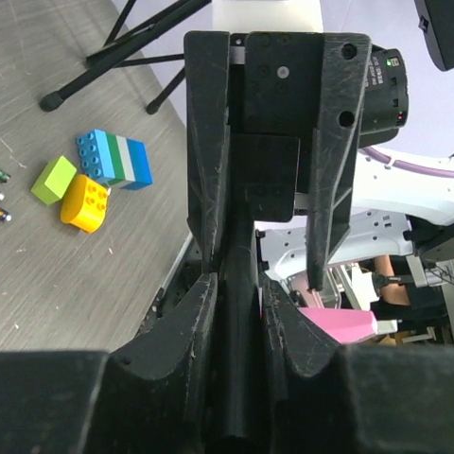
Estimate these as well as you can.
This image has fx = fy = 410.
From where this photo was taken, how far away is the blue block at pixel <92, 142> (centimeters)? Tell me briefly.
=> About 51.4 centimetres from the camera.
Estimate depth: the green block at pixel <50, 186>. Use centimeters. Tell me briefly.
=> Around 43.8 centimetres.
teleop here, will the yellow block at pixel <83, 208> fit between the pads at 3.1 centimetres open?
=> no
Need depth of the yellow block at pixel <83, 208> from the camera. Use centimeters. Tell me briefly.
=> It's about 45.4 centimetres away.
